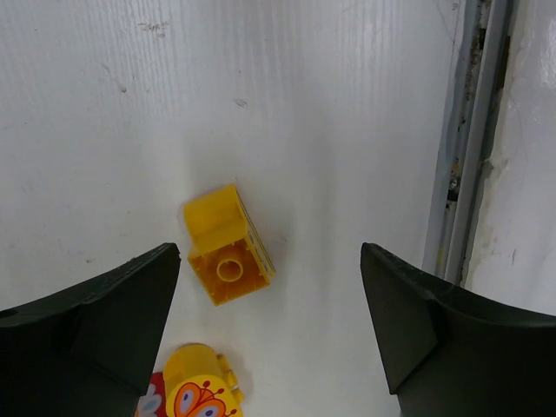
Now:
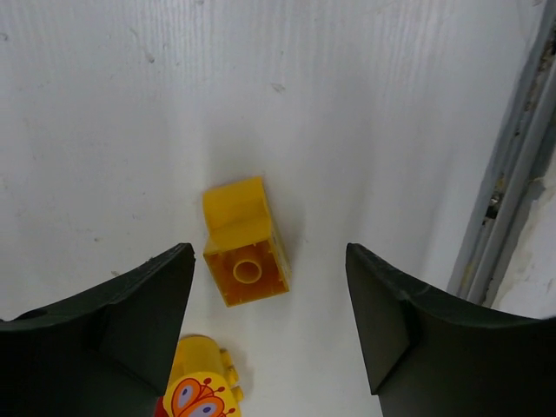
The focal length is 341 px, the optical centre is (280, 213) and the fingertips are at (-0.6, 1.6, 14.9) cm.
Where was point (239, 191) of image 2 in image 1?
[215, 199]
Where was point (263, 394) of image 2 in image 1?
[264, 395]
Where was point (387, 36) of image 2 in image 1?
[331, 47]
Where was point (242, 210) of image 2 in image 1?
[220, 215]
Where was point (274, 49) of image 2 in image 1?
[233, 69]
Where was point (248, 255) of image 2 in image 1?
[229, 255]
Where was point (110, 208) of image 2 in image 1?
[98, 230]
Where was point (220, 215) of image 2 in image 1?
[200, 222]
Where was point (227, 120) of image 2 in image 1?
[197, 136]
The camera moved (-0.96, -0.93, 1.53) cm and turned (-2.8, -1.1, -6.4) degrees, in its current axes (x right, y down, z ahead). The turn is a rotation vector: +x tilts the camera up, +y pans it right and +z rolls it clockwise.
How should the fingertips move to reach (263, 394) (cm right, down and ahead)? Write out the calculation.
Match in image 1: (264, 395)
Lens distortion: small
Without the rotation = (264, 395) rotated by (2.8, 1.1, 6.4) degrees = (252, 371)
Parallax in y = 371 − 394 = -23 px
Pixels from centre = 371 − 213 = 158 px
Depth = (focal length × move down − pixels from centre × move ahead) ÷ parallax = (341 × (-0.93) − 158 × 1.53) ÷ (-23) = (-317.13 − 241.74) ÷ (-23) = -558.87 ÷ (-23) = 24.3 cm
Right of the camera ≈ -1.2 cm
Down from the camera ≈ 13.1 cm
From the fingertips = (right, down, depth) − fingertips = (-1.2, 13.1, 24.3) − (-0.6, 1.6, 14.9) = (-0.6, 11.5, 9.4) cm
Is that point where the fingertips would close? no
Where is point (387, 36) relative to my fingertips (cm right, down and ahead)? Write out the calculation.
Match in image 1: (331, 47)
Lens distortion: small
Without the rotation = (331, 47) rotated by (2.8, 1.1, 6.4) degrees = (359, 33)
Parallax in x = 359 − 387 = -28 px
Pixels from centre = 359 − 280 = 79 px
Depth = (focal length × move right − pixels from centre × move ahead) ÷ parallax = (341 × (-0.96) − 79 × 1.53) ÷ (-28) = (-327.36 − 120.87) ÷ (-28) = -448.23 ÷ (-28) = 16.0 cm
Right of the camera = (x − centre x) × depth ÷ focal length = (387 − 280) × 16.0 ÷ 341 = 5.0 cm
Down from the camera = (y − centre y) × depth ÷ focal length = (36 − 213) × 16.0 ÷ 341 = -8.3 cm
From the fingertips = (right, down, depth) − fingertips = (5.0, -8.3, 16.0) − (-0.6, 1.6, 14.9) = (5.6, -9.9, 1.1) cm
Is that point where the fingertips would close? no
